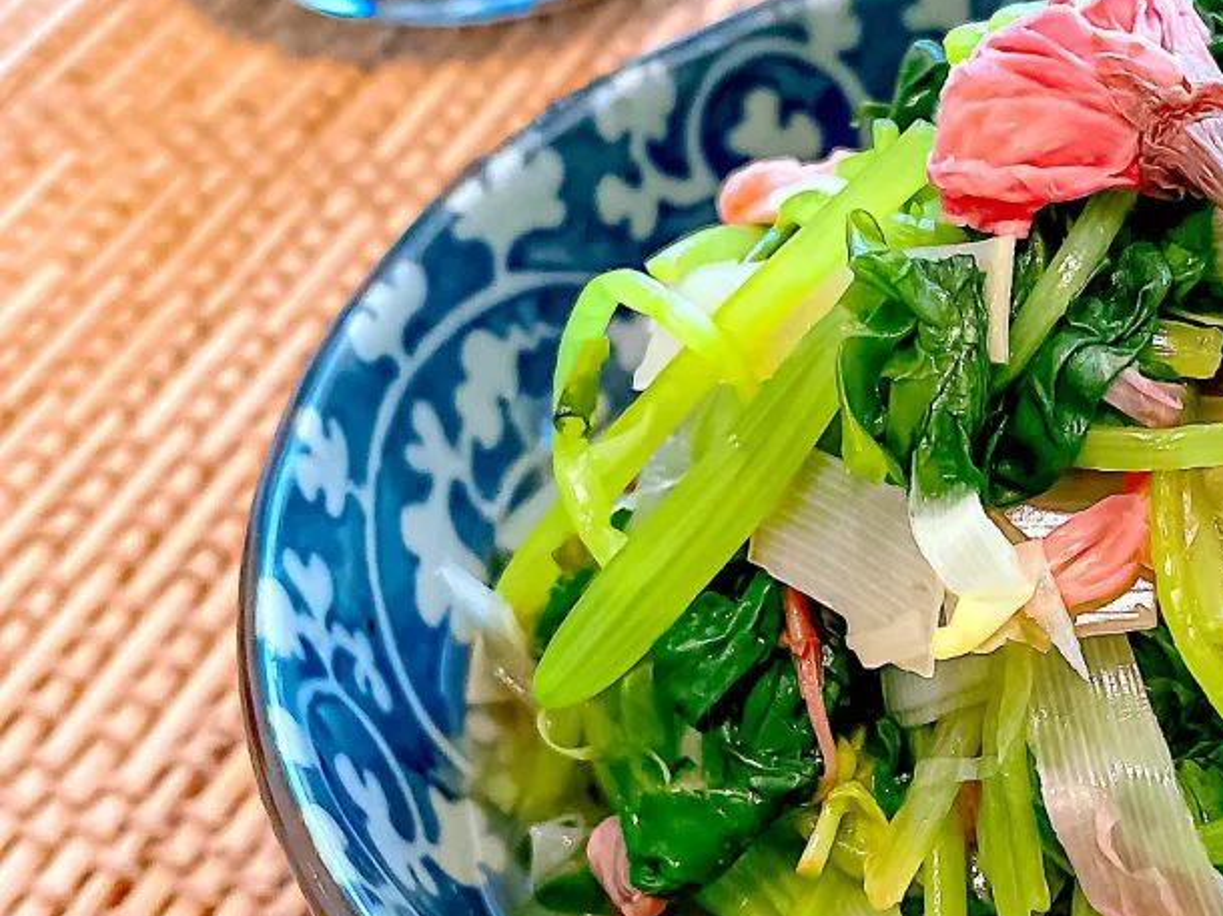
the green stem at (734, 335) end-to-end length (millimeters)	45
the pink flower petal at (768, 187) camera distance (millimeters)	211
Euclidean the green stem at (734, 335)–the pink flower petal at (768, 187) (millimeters)	25
